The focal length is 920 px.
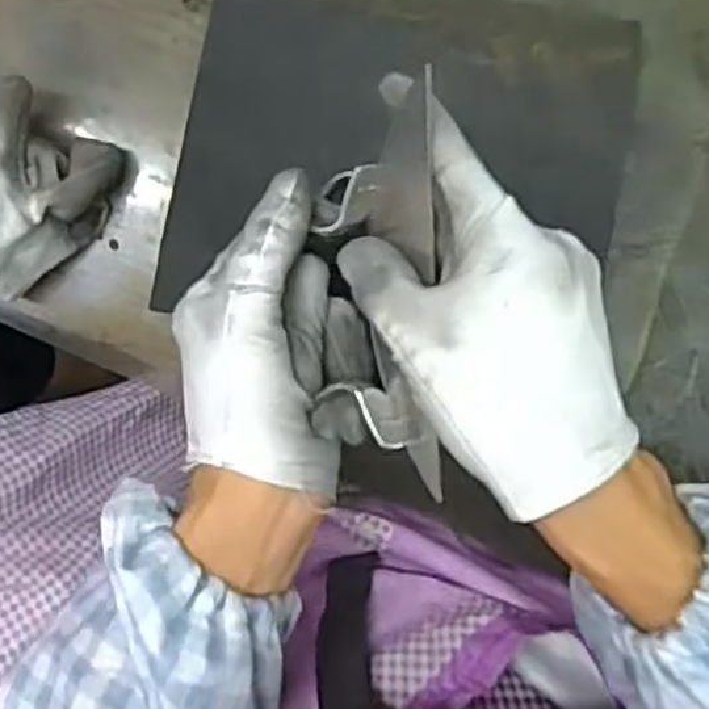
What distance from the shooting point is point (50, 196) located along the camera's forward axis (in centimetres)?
38.9

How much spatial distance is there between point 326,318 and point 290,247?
0.04 meters

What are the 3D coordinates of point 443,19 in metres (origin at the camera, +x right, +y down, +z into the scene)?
(0.041, -0.160, 0.430)

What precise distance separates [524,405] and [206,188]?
0.21 metres

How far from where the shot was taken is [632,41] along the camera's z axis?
1.459 feet

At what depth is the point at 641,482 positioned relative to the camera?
0.32 metres

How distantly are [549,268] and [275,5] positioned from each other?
21.7cm

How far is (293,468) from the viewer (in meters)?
0.34

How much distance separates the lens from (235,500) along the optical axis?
339mm

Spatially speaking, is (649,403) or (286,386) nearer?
(286,386)

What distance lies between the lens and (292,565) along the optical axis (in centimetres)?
35.9

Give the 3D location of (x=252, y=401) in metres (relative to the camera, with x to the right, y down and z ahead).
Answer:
(-0.038, 0.015, 0.334)

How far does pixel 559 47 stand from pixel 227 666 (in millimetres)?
306

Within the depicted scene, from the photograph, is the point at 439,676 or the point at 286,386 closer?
the point at 286,386

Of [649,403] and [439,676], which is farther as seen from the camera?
[649,403]

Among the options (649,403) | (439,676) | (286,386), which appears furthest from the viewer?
(649,403)

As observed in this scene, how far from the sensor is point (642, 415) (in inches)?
18.49

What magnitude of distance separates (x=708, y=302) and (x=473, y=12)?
0.571ft

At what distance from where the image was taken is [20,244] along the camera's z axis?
395mm

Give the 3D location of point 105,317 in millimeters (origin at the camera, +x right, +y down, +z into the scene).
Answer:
(-126, -19, 452)

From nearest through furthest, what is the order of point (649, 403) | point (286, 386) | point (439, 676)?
point (286, 386), point (439, 676), point (649, 403)

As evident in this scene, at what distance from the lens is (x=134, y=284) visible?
0.45m

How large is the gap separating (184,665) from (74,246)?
0.663ft
